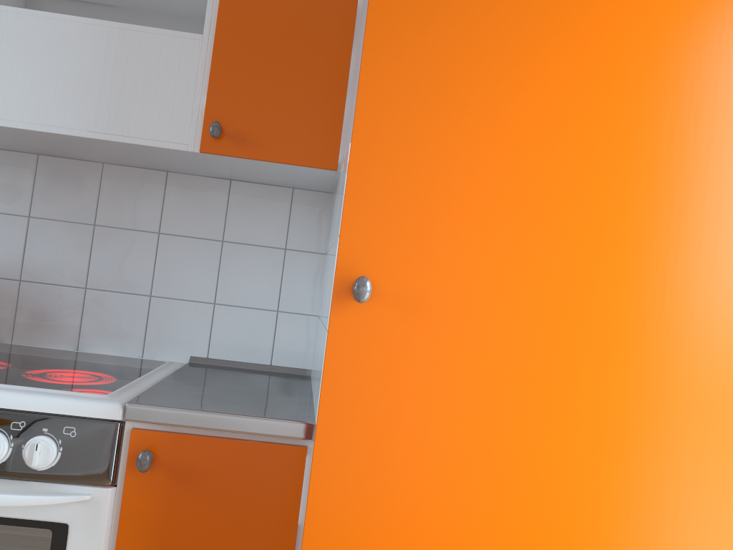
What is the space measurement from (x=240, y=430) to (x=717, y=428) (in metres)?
0.80

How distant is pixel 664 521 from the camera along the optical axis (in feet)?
3.12

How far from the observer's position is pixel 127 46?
5.04ft

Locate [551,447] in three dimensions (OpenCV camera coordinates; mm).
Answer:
(309, 271, 960)

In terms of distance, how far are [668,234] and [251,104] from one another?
3.23ft

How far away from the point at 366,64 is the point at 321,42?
62 centimetres

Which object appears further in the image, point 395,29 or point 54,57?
point 54,57

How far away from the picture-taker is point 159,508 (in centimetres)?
119

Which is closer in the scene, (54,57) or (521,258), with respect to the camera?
(521,258)

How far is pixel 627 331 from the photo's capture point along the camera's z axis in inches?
38.0

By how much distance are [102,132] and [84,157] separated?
0.33 meters

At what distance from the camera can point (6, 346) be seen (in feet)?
5.69

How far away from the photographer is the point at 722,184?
0.97m

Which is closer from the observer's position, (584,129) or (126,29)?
(584,129)

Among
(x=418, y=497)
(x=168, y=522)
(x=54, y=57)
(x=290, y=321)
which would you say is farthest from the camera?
(x=290, y=321)

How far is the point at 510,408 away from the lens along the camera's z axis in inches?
37.9

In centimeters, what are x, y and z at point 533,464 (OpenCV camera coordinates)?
(28, 30, 96)

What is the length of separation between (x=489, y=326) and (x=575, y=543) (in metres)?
0.35

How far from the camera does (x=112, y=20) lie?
1.89 m

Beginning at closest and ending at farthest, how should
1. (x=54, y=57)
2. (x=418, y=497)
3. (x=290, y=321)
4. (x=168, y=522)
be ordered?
(x=418, y=497), (x=168, y=522), (x=54, y=57), (x=290, y=321)

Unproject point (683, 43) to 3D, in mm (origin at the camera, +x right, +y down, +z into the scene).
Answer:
(521, -348, 982)

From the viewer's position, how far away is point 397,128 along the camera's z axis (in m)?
0.98

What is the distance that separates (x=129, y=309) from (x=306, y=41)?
913mm
